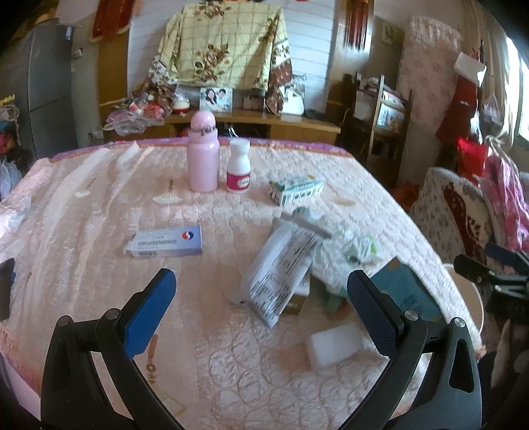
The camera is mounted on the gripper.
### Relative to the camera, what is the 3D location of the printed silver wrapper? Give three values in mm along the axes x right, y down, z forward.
20, 61, 204

